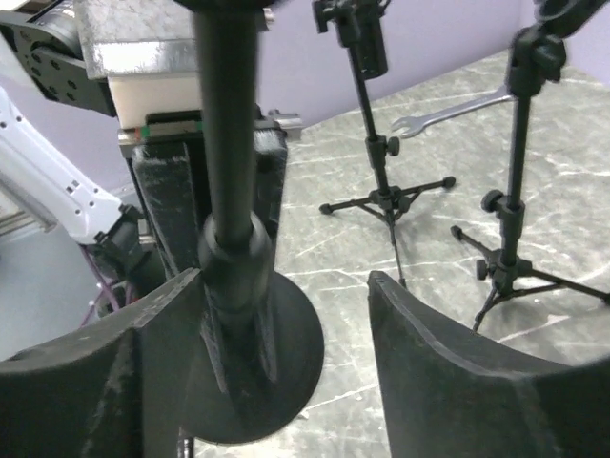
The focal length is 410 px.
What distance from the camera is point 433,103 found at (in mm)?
731

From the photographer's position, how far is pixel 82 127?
2.452 ft

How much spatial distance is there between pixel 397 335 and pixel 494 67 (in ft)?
2.580

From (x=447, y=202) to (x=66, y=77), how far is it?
0.481 meters

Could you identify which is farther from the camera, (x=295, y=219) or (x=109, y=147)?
(x=109, y=147)

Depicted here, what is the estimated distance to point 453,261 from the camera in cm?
51.6

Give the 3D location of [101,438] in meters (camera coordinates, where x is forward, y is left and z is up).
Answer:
(0.074, 0.037, -0.038)

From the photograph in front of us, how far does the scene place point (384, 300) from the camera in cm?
12.0

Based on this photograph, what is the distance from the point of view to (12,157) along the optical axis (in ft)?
1.423

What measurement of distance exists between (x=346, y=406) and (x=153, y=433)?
0.380m

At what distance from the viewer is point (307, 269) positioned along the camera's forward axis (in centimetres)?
57.6

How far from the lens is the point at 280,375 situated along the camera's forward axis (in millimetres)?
231

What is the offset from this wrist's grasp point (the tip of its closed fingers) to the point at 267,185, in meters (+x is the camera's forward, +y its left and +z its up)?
(0.034, 0.010, 0.037)

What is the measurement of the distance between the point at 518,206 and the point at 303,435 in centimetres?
31.1

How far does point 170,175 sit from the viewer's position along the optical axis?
16.7 centimetres

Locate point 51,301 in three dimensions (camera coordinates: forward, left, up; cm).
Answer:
(68.4, 42.4, -12.0)

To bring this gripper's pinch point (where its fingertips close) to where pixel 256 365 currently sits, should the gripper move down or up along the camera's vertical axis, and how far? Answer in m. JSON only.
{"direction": "down", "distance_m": 0.053}

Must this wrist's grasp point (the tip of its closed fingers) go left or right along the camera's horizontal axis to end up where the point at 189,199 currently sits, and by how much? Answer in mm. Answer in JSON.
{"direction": "left", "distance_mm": 42}

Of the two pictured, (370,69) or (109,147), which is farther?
(109,147)

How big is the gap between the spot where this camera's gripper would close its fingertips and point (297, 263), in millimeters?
439

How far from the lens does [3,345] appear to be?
2.140ft

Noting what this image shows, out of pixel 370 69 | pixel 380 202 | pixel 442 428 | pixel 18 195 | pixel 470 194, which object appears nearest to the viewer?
pixel 442 428

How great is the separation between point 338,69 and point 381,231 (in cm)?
35.6

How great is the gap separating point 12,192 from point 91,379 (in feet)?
2.871

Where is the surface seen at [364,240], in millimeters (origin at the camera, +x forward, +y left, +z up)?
(578, -83, -16)

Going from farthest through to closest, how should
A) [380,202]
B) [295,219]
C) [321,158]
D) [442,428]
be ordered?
[321,158] → [295,219] → [380,202] → [442,428]

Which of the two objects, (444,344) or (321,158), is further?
(321,158)
